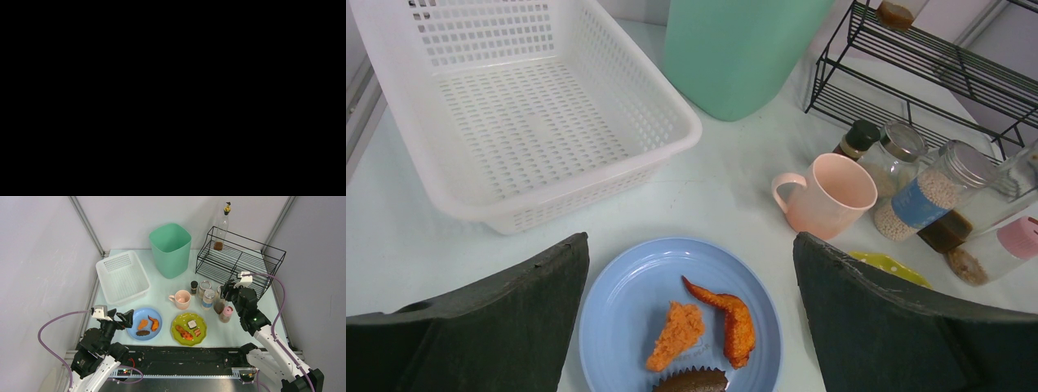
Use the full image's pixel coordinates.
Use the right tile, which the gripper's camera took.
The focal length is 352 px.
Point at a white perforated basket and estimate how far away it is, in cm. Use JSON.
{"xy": [656, 107], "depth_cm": 42.8}
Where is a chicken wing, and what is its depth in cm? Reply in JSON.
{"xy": [733, 322], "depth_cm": 35.4}
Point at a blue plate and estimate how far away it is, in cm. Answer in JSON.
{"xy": [616, 310], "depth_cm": 34.6}
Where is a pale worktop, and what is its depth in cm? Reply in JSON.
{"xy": [713, 183], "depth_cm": 48.7}
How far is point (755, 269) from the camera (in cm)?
42.5
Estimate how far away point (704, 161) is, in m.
0.51
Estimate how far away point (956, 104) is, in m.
0.83
